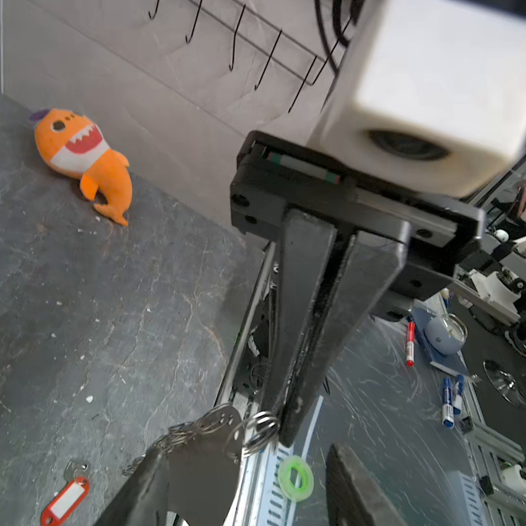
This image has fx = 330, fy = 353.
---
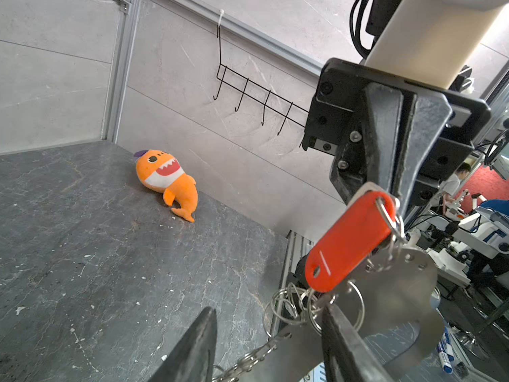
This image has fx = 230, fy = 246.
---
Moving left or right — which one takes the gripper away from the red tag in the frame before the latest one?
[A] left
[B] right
B
